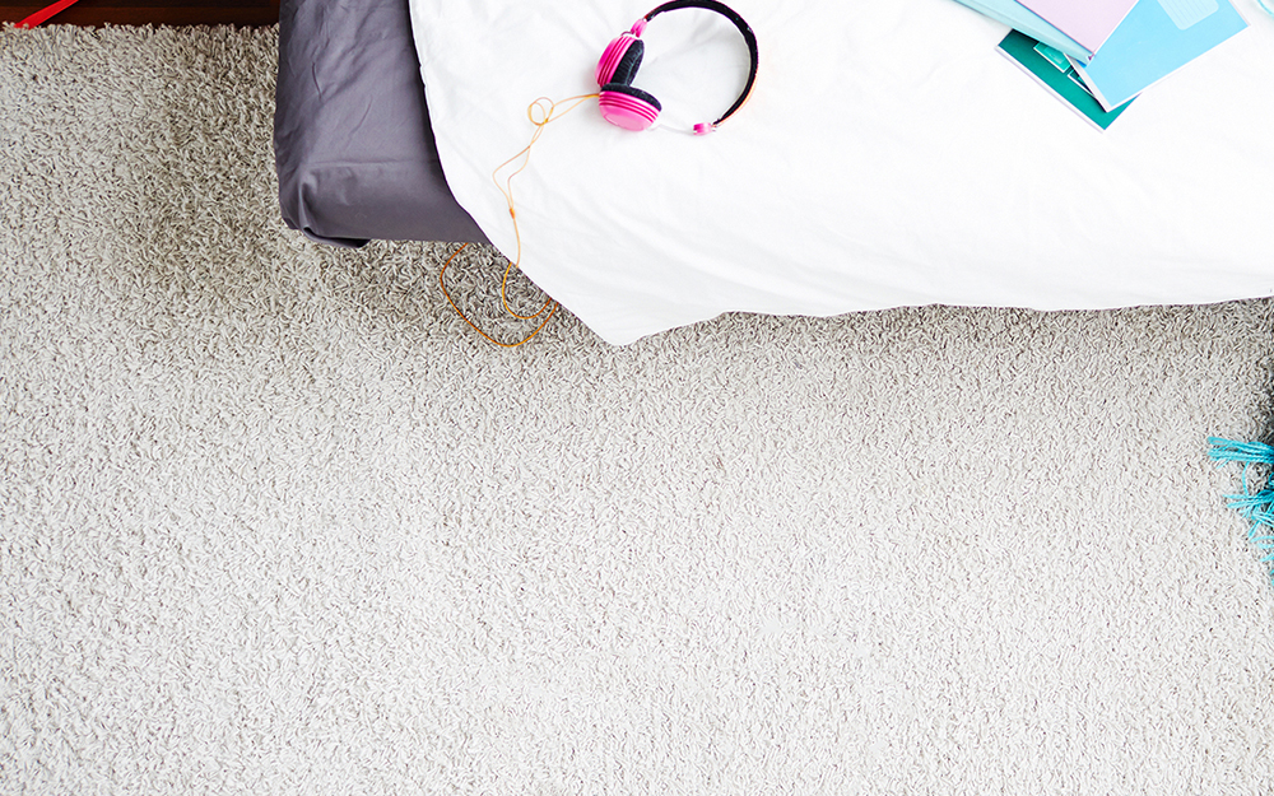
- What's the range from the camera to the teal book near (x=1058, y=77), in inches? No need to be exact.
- 43 inches.
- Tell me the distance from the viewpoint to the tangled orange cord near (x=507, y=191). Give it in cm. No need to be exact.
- 108 centimetres, roughly.
